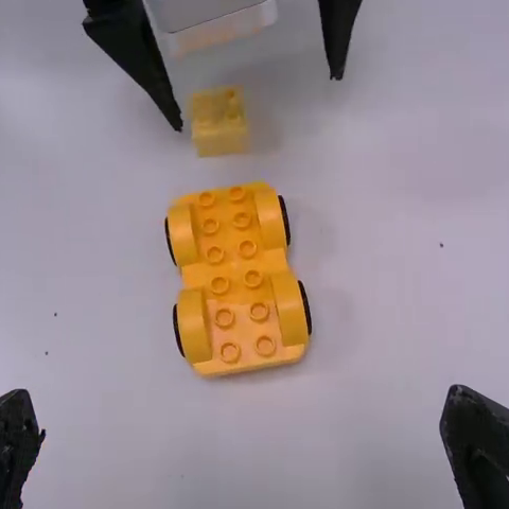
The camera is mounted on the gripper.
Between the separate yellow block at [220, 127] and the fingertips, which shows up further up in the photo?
the separate yellow block at [220, 127]
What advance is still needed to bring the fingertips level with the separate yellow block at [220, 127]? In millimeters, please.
175 millimeters
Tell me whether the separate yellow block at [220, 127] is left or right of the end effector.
left
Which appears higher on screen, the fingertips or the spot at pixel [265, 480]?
the fingertips
